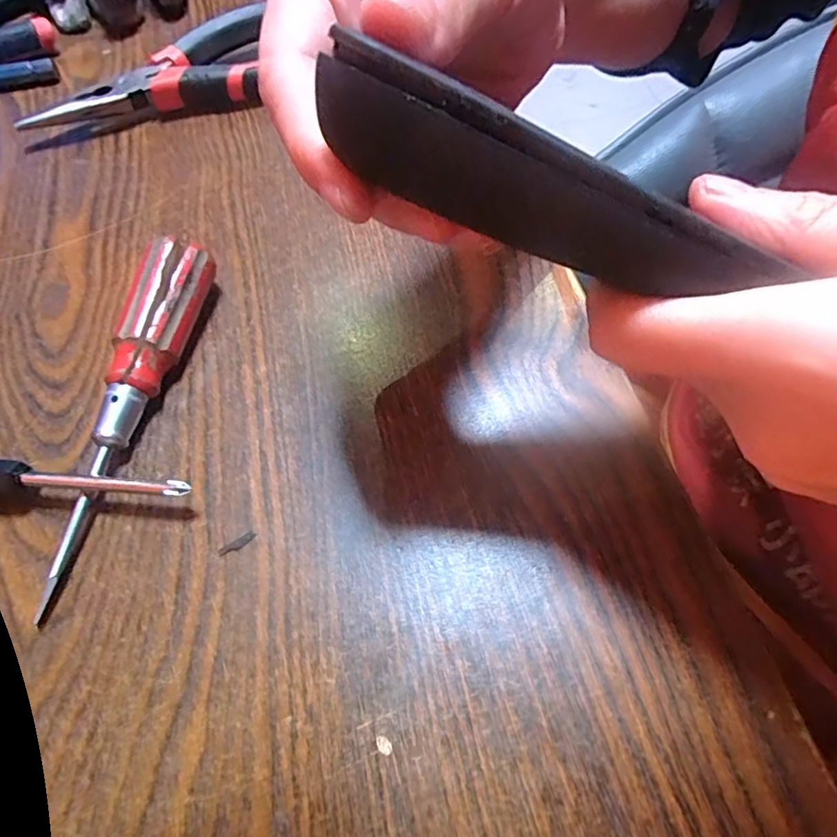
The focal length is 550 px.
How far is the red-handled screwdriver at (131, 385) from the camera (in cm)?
19.5
